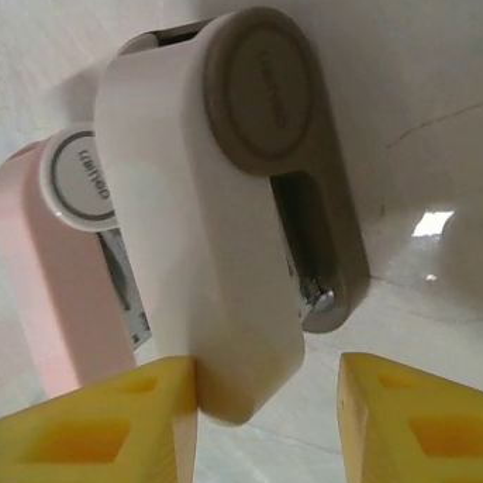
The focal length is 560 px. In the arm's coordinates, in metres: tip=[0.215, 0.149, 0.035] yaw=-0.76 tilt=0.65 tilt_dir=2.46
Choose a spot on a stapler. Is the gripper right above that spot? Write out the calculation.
Stapler: at (218, 148)
Spot straight below the gripper: (267, 383)
Gap right in the picture ≈ -0.010 m
Gap up in the picture ≈ 0.041 m
Picture right, in the arm's axes = (cos(yaw), sin(yaw)) = (cos(-0.76), sin(-0.76)) = (0.725, -0.689)
Picture up, in the arm's axes = (-sin(yaw), cos(yaw)) = (0.689, 0.725)
Move = gap right · picture right + gap up · picture up = -0.010 · (0.725, -0.689) + 0.041 · (0.689, 0.725) = (0.021, 0.037) m
New position = tip + move = (0.215, 0.149) + (0.021, 0.037) = (0.236, 0.186) m
Distance to move = √(0.021² + 0.037²) = 0.043 m
Lined up (within 0.02 m)? 0.043 ≥ 0.02, so no
